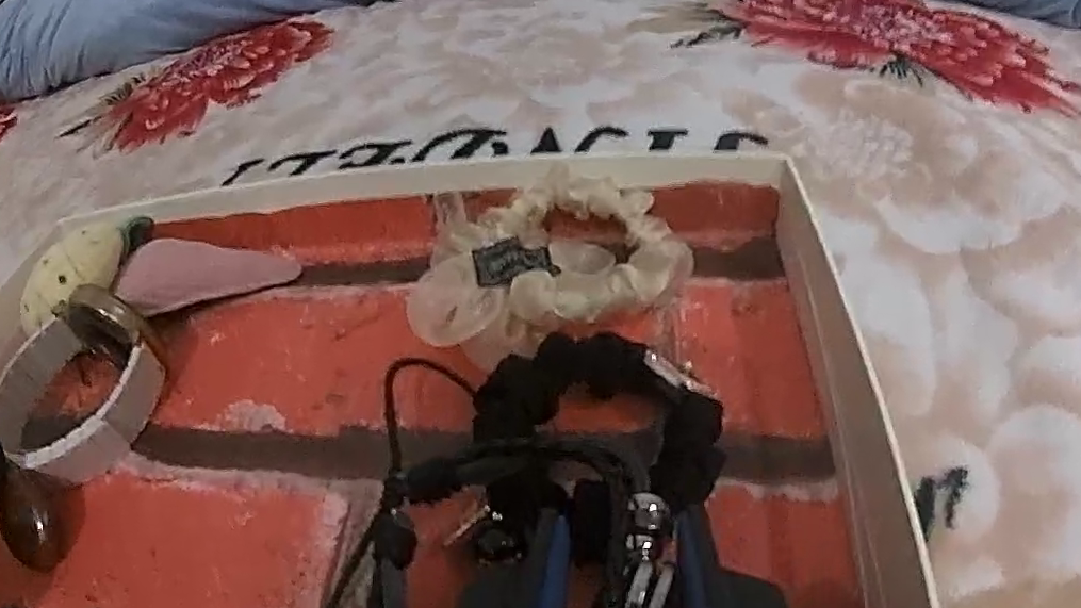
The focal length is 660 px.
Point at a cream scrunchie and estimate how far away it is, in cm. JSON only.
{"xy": [495, 321], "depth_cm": 18.3}
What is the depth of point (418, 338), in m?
0.199
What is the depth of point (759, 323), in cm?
19.9
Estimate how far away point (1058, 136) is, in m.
0.283
